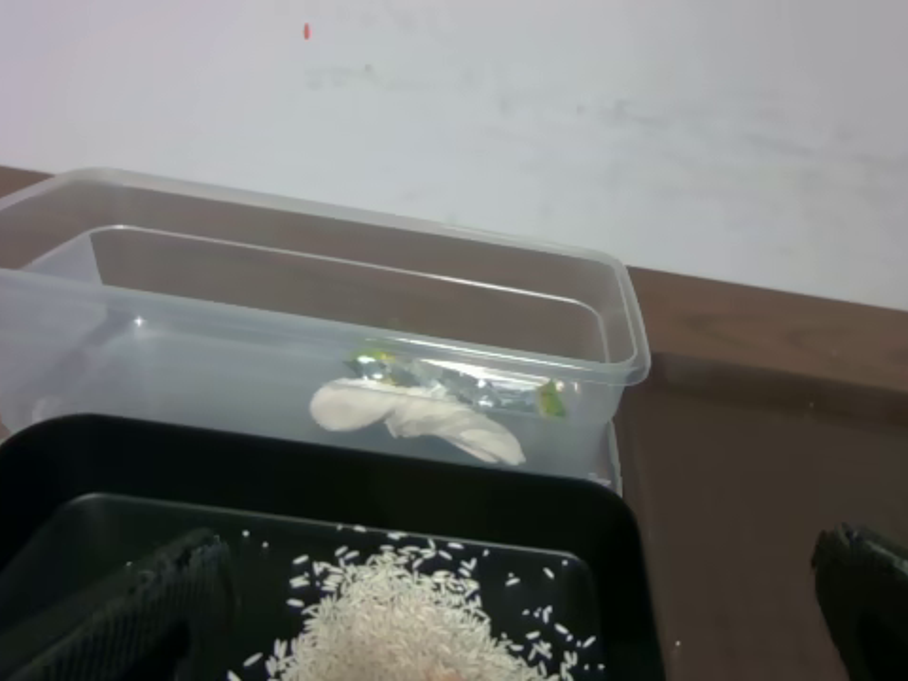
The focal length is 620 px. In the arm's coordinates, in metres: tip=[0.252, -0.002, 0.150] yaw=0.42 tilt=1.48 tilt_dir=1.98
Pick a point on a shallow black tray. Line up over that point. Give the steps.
Shallow black tray: pixel (103, 483)
Spot straight below the gripper: below the picture
Error right in the picture ≈ -0.169 m
Error up in the picture ≈ 0.142 m
Picture right, in the arm's axes = (cos(yaw), sin(yaw)) = (cos(0.42), sin(0.42)) = (0.913, 0.408)
Picture up, in the arm's axes = (-sin(yaw), cos(yaw)) = (-0.408, 0.913)
Move = error right × picture right + error up × picture up = -0.169 × (0.913, 0.408) + 0.142 × (-0.408, 0.913) = (-0.212, 0.061) m
Target = tip + move = (0.252, -0.002) + (-0.212, 0.061) = (0.040, 0.059) m
Length of the move = √((-0.212)² + 0.061²) = 0.221 m
Already lined up (within 0.02 m)? 0.221 ≥ 0.02, so no
